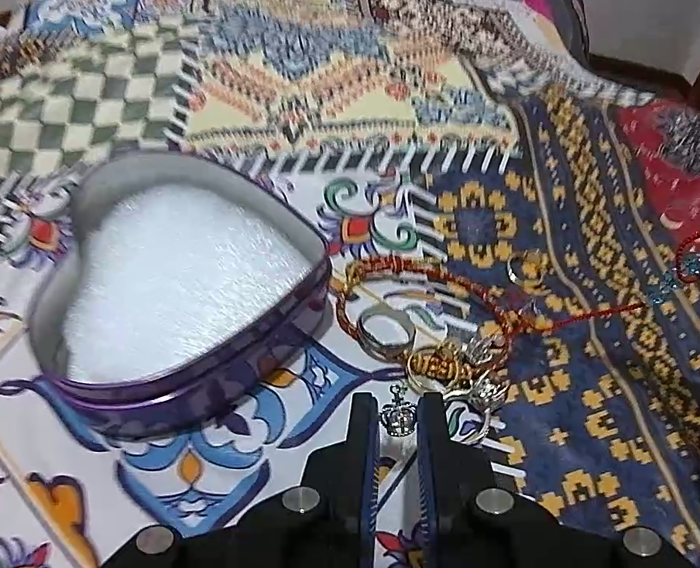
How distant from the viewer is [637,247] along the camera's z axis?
0.230 meters

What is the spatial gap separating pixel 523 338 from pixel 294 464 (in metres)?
0.103

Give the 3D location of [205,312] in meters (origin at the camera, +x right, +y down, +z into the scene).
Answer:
(-0.046, 0.009, 0.146)

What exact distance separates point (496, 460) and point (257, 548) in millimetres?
106

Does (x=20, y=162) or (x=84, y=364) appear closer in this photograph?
(x=84, y=364)

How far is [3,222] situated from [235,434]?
0.149 metres

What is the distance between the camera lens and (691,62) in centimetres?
160.8

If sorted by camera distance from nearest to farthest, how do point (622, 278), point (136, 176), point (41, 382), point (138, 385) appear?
point (138, 385), point (41, 382), point (136, 176), point (622, 278)

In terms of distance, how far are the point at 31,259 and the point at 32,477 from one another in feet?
0.296

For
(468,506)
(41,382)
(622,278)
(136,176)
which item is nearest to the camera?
(468,506)

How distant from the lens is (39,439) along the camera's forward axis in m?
0.129

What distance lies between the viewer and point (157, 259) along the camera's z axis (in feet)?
0.513

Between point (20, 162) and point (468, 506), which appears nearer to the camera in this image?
point (468, 506)

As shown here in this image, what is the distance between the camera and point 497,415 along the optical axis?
16.0 cm

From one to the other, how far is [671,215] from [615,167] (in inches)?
1.83

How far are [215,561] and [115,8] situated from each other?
0.543 m

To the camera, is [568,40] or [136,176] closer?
[136,176]

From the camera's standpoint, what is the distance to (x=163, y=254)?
6.22 inches

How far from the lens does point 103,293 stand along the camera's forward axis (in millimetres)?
146

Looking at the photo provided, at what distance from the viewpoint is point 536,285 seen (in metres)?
0.205

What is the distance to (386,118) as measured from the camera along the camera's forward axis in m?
0.222

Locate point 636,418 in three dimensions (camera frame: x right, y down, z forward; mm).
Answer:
(113, 54, 159)

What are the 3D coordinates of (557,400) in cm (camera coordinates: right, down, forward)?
(7.8, 4.4, 16.4)
